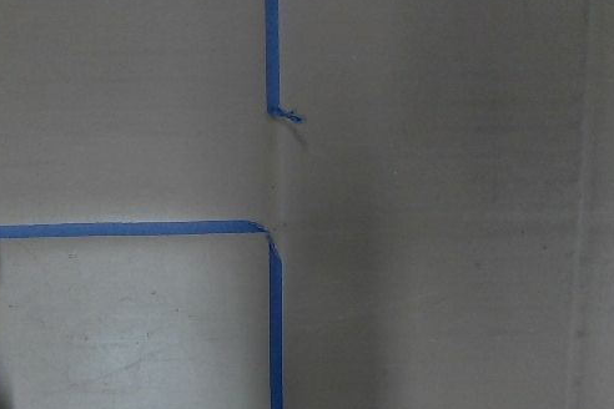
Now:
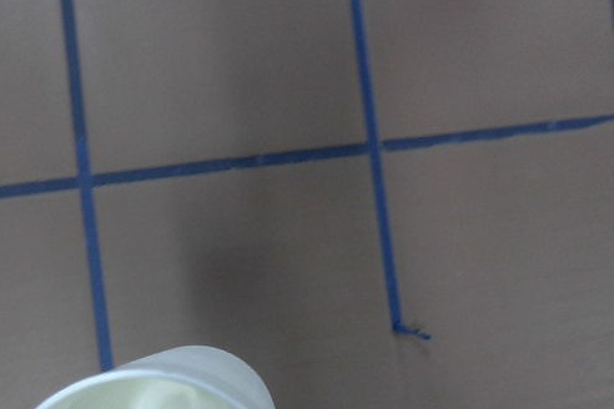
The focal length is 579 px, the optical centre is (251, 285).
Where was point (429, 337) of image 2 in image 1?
[307, 124]
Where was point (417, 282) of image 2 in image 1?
[304, 60]
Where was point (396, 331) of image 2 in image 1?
[272, 113]
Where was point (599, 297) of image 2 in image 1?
[523, 105]
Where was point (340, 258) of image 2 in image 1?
[217, 22]
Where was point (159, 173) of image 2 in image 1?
out of view
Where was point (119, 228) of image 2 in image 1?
out of view
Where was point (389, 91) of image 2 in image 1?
out of view
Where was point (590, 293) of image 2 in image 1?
[512, 99]
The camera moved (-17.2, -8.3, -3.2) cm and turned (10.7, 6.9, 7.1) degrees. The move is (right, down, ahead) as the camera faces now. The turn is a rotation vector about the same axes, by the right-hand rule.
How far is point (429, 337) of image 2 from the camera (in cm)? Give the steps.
Match in image 1: (307, 124)
Lens distortion: small
Without the rotation = (307, 124) rotated by (-10.7, -6.9, -7.1) degrees = (223, 235)
Parallax in x = 223 − 429 = -206 px
Pixels from centre = 223 − 251 = -28 px
Depth = (focal length × move right − pixels from centre × move ahead) / parallax = (579 × (-17.2) − (-28) × (-3.2)) / (-206) = (-9958.8 − 89.6) / (-206) = -10048.4 / (-206) = 48.8 cm
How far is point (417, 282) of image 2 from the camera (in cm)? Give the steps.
Match in image 1: (304, 60)
Lens distortion: small
Without the rotation = (304, 60) rotated by (-10.7, -6.9, -7.1) degrees = (213, 177)
Parallax in x = 213 − 417 = -204 px
Pixels from centre = 213 − 251 = -38 px
Depth = (focal length × move right − pixels from centre × move ahead) / parallax = (579 × (-17.2) − (-38) × (-3.2)) / (-204) = (-9958.8 − 121.6) / (-204) = -10080.4 / (-204) = 49.4 cm
